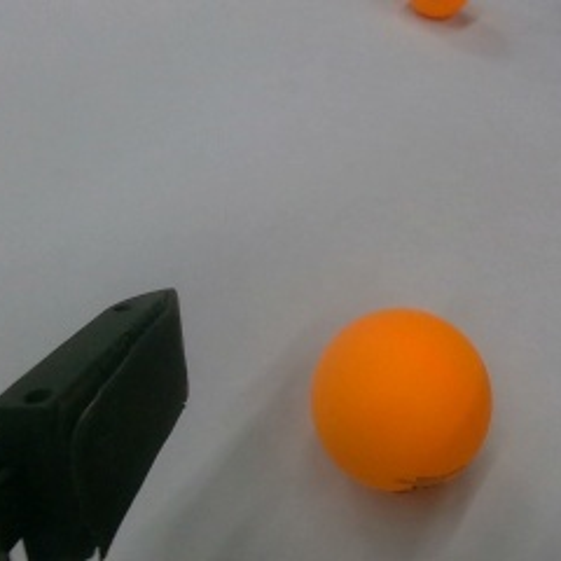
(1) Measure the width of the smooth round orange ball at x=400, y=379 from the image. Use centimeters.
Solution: About 3.8 cm
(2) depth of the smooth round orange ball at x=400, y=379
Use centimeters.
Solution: About 10.1 cm
